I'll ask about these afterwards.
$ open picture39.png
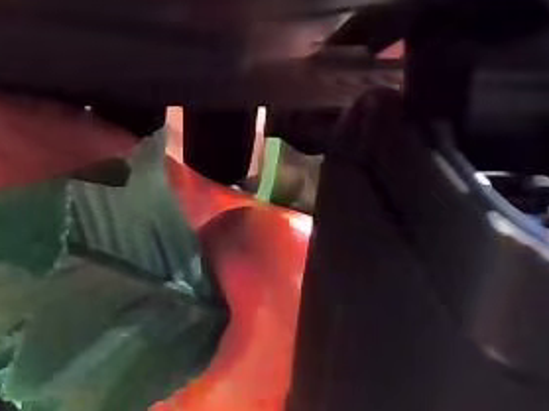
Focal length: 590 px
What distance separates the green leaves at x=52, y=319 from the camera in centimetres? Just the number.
8.0
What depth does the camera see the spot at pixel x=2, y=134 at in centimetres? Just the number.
7.8
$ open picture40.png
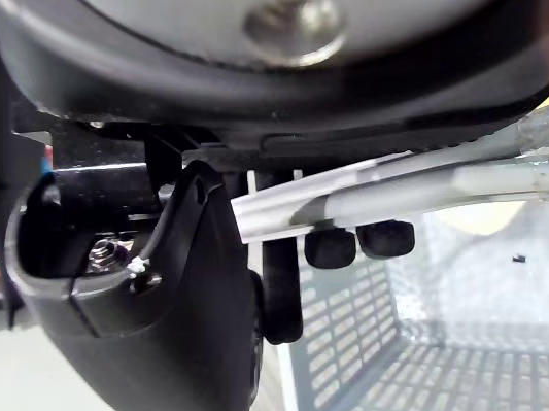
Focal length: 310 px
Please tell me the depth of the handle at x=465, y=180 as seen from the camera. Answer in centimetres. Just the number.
8.1
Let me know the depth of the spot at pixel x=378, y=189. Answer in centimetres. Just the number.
9.1
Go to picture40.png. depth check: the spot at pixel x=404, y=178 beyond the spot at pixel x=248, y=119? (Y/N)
Y
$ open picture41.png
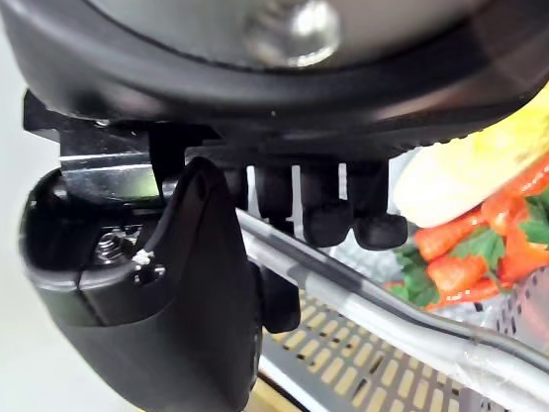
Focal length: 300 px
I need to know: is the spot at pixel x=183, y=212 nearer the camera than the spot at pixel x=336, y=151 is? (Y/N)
Y
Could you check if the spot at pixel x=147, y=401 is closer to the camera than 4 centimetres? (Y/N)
N
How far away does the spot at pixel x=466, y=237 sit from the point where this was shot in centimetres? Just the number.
24.4
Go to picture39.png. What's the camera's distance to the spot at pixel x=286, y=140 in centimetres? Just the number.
11.4
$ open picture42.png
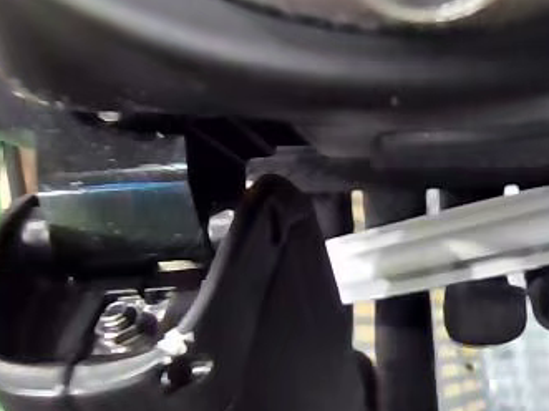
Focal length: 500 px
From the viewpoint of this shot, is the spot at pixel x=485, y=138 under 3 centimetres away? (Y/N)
N
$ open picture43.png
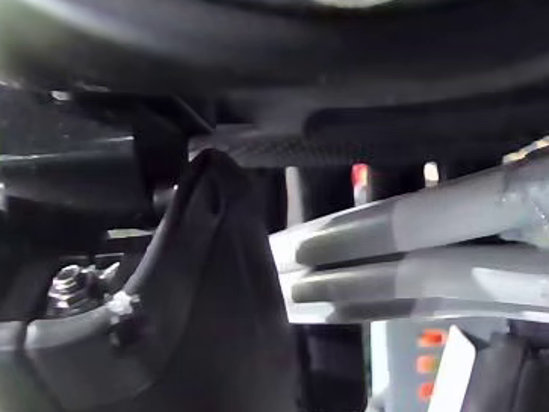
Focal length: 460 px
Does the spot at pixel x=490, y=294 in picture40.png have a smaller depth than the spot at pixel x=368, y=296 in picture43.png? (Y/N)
N
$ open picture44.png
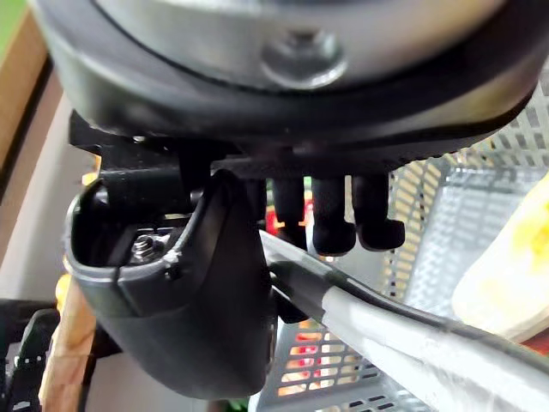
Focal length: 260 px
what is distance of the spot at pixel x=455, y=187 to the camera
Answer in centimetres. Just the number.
32.9
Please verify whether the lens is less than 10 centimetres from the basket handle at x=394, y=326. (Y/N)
Y
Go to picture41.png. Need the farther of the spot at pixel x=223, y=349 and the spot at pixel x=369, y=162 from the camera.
spot at pixel x=369, y=162
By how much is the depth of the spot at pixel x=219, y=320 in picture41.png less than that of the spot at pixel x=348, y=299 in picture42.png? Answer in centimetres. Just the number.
3.4
